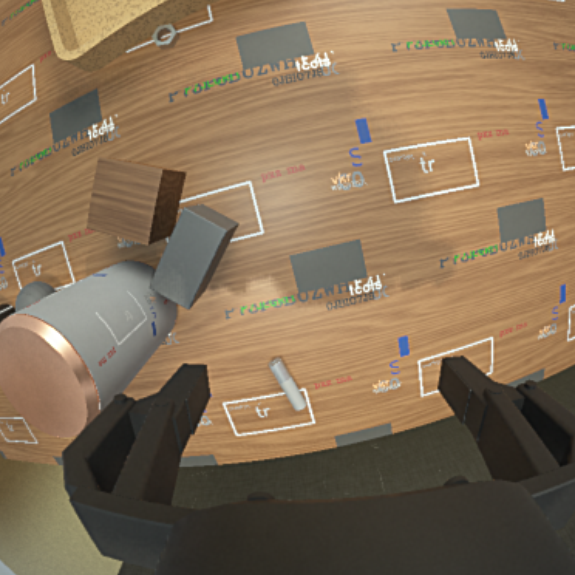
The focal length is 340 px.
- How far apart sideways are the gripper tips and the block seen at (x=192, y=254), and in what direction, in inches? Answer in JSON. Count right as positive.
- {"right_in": -2.8}
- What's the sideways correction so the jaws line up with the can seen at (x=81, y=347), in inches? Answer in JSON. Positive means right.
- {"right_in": -4.0}
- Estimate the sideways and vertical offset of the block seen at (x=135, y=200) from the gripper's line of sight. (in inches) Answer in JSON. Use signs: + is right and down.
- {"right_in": -4.1, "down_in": -2.9}
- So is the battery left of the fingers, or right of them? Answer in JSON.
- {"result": "left"}
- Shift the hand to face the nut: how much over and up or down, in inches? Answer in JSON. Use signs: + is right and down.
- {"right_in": -4.2, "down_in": -7.6}
